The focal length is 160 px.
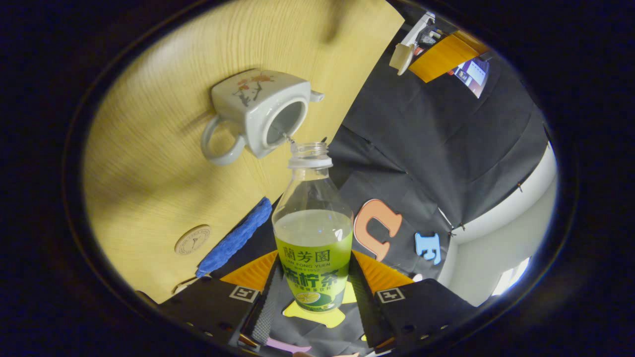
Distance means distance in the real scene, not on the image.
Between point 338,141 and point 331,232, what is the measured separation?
37.30 inches

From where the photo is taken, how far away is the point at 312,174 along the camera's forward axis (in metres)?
0.103

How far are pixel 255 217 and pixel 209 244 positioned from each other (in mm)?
170

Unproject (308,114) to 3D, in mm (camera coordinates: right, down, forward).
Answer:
(-25, -169, 316)

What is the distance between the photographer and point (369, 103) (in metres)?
0.830

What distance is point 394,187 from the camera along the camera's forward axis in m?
0.961

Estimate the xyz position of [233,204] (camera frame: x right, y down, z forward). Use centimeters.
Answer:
(-18.9, 5.4, 31.1)

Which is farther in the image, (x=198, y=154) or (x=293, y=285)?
(x=198, y=154)

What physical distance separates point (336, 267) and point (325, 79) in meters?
0.331

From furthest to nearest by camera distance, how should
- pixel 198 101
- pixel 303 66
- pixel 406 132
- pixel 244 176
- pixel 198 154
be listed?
pixel 406 132, pixel 244 176, pixel 303 66, pixel 198 154, pixel 198 101

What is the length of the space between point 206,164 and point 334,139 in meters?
0.889

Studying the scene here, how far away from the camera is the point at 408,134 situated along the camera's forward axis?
86.0 cm

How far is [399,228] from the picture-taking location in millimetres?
861

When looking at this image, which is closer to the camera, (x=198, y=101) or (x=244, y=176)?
(x=198, y=101)

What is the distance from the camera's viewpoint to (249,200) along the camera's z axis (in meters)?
0.380

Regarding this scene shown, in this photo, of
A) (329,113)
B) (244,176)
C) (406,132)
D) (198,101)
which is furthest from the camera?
(406,132)

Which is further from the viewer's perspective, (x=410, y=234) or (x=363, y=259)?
(x=410, y=234)

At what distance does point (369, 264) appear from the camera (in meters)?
0.102

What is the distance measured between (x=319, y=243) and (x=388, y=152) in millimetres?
1106

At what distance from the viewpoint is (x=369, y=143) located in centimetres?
105.7

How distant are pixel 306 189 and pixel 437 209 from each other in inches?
58.19

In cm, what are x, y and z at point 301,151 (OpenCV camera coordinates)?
(-1.2, -2.3, 10.1)

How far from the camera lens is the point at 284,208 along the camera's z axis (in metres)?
0.102
